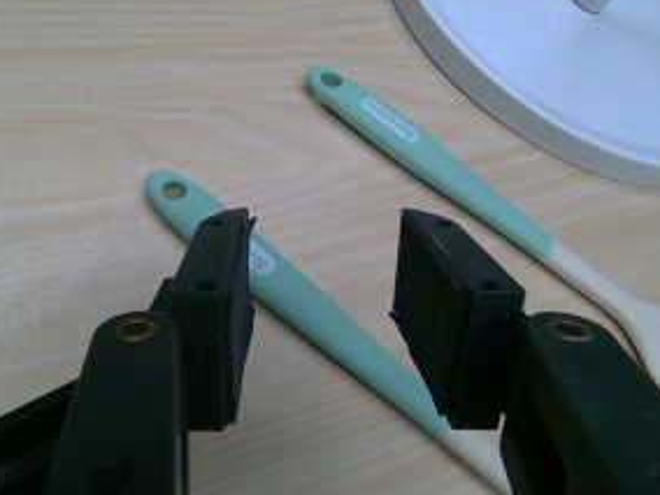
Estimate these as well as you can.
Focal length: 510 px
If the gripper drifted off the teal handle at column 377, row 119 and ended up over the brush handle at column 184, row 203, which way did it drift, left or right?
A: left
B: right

A

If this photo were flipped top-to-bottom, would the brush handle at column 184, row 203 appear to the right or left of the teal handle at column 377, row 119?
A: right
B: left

B

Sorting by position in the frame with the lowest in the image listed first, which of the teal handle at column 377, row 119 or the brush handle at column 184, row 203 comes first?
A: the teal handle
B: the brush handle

B

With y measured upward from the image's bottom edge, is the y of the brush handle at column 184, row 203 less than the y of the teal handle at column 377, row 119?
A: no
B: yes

B

